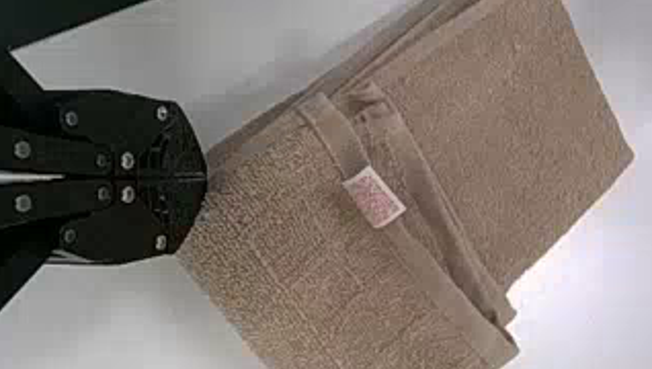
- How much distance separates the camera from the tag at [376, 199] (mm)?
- ~217mm
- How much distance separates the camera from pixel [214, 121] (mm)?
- ~220mm
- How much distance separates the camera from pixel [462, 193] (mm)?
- ~253mm
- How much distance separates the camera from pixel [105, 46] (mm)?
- ~206mm
